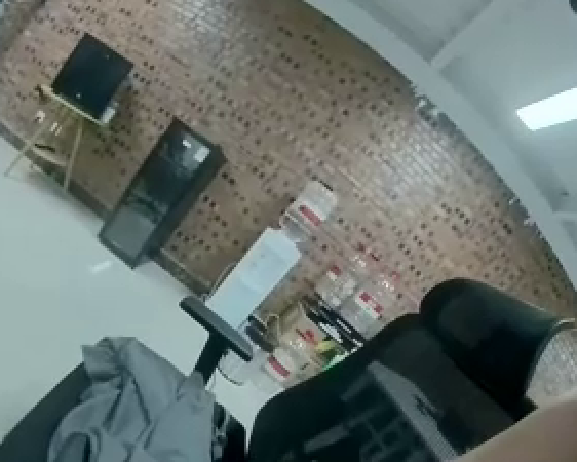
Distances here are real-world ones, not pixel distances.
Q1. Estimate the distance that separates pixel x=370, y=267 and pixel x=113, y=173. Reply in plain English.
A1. The actual distance between pixel x=370, y=267 and pixel x=113, y=173 is close to 2.22 metres.

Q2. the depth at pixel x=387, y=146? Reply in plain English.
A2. Pixel x=387, y=146 is at a depth of 2.48 metres.

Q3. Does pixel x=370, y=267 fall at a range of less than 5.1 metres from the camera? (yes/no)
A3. yes

